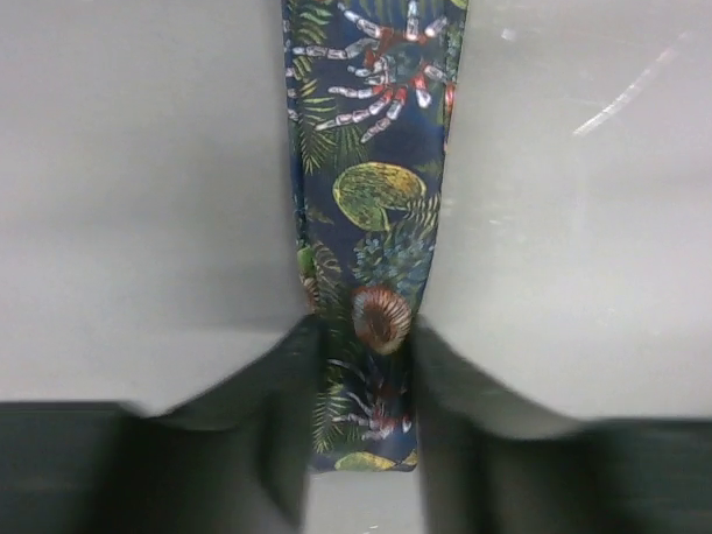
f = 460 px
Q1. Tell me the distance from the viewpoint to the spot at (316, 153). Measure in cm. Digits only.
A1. 10.5

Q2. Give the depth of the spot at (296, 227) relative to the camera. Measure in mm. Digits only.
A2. 118

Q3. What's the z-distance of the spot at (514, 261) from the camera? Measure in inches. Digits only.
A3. 5.3

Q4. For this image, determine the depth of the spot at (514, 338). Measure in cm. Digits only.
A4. 15.0

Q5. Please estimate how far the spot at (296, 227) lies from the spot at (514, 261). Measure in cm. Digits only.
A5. 6.6

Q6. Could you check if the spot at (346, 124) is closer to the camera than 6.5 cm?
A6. no

